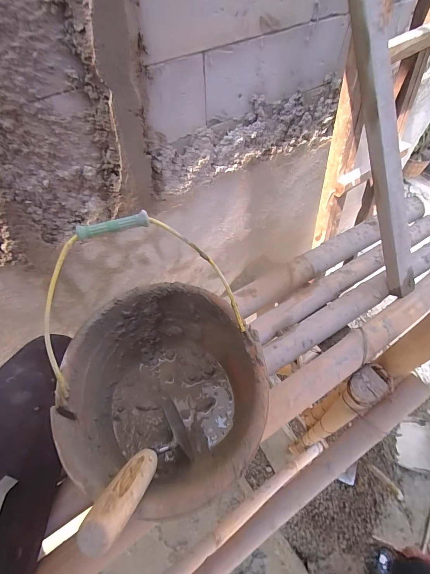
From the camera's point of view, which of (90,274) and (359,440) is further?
(90,274)

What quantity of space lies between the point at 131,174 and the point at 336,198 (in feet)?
2.693

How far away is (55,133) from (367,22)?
2.135 ft

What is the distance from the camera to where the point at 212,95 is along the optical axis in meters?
0.878

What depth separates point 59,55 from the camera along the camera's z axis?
0.594 meters

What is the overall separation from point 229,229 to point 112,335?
0.950m

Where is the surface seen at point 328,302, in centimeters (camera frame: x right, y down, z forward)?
(26.6, 3.6, 70.0)

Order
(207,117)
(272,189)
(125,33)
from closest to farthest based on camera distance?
(125,33)
(207,117)
(272,189)

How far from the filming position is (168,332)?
1.734 feet

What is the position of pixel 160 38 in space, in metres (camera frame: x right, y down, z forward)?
(-0.128, -0.589, 0.708)

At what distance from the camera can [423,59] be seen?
41.34 inches

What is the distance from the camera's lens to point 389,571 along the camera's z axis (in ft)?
4.577

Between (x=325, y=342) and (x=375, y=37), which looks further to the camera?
(x=325, y=342)

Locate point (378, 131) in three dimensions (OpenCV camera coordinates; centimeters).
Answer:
(30.3, -28.8, 55.3)

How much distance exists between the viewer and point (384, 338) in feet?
2.069

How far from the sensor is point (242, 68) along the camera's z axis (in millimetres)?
866

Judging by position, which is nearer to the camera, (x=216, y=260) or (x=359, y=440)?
(x=359, y=440)

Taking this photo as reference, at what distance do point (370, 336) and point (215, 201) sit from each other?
76.6 cm

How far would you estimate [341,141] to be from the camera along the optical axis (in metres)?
1.067

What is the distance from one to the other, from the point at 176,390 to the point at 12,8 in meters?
0.721

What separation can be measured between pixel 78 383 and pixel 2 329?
0.706 metres

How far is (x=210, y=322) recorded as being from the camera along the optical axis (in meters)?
0.488

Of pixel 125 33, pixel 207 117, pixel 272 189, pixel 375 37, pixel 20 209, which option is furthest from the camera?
pixel 272 189
